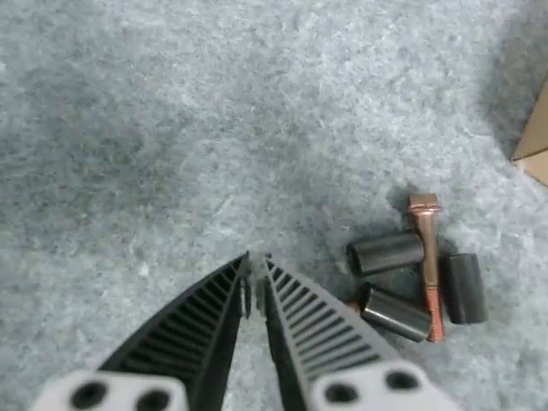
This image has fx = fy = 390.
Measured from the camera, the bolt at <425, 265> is 20 cm away.
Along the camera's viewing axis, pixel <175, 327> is 10 cm out.
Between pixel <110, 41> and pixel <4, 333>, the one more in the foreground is pixel <4, 333>.
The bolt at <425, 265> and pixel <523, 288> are 6 cm apart.
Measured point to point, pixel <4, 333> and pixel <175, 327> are 12 cm apart.
